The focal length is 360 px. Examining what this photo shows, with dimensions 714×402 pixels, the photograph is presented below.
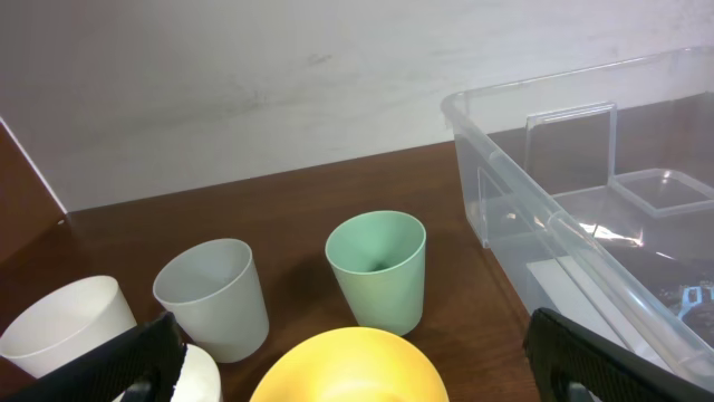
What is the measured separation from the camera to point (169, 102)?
0.577 meters

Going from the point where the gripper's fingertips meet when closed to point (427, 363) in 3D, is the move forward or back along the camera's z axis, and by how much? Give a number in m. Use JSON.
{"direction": "forward", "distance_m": 0.128}

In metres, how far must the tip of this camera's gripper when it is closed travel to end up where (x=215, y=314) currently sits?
0.204

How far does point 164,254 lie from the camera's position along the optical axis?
478mm

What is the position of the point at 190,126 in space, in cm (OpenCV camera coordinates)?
(-27.7, -12.4, 59.6)

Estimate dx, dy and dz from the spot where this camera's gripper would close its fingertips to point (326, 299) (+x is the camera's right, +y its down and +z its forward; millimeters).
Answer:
(-30, 61, 255)

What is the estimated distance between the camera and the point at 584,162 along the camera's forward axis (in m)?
0.411

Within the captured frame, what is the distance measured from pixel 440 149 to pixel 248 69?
1.081 ft

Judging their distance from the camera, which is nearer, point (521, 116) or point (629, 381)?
point (629, 381)

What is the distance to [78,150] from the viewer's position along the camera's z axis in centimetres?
60.9

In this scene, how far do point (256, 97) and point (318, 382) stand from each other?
457mm

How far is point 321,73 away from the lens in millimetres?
564

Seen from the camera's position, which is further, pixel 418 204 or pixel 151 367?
pixel 418 204

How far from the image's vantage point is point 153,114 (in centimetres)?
58.5

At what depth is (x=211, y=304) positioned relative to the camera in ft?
0.846

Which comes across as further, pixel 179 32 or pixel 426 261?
pixel 179 32

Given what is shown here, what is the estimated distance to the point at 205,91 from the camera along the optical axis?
570 mm

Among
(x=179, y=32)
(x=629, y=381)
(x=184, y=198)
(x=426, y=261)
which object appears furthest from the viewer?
(x=184, y=198)

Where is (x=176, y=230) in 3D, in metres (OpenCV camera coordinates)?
(-0.264, 0.042, 0.527)

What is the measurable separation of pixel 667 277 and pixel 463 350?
0.601 feet

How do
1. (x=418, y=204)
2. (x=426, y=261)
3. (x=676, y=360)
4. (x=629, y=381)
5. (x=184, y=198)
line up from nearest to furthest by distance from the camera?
(x=629, y=381) < (x=676, y=360) < (x=426, y=261) < (x=418, y=204) < (x=184, y=198)

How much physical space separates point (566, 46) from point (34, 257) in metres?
0.871

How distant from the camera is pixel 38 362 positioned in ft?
0.800

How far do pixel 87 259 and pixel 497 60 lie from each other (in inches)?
26.38

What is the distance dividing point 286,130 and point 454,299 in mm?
406

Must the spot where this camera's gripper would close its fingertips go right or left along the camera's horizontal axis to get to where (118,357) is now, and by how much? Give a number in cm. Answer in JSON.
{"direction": "left", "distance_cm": 4.6}

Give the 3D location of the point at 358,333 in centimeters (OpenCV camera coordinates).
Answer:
(0.1, 9.2, 25.3)
